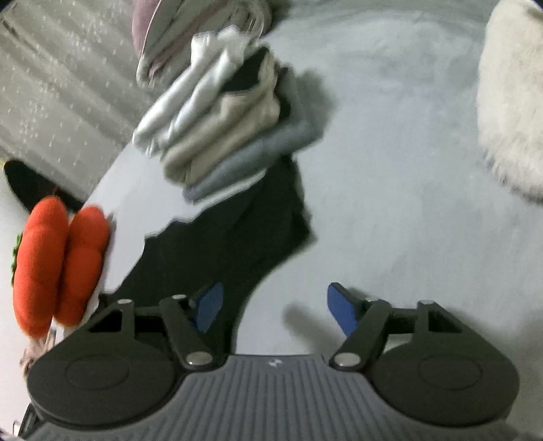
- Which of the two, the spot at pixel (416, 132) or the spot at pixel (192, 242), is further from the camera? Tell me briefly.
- The spot at pixel (192, 242) is the more distant one.
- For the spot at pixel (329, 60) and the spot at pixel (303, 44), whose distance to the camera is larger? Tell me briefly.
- The spot at pixel (303, 44) is the more distant one.
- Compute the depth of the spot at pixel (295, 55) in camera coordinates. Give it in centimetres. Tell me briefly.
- 39 cm or so.
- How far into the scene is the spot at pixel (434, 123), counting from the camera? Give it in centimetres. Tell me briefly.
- The depth is 17 cm.
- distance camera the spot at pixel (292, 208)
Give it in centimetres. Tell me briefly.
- I'd estimate 21 cm.
